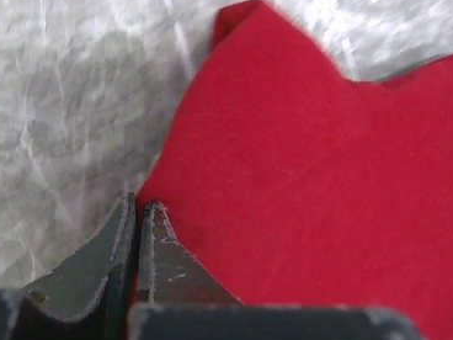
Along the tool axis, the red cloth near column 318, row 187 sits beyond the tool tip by 7cm.
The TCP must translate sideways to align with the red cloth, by 9cm right.
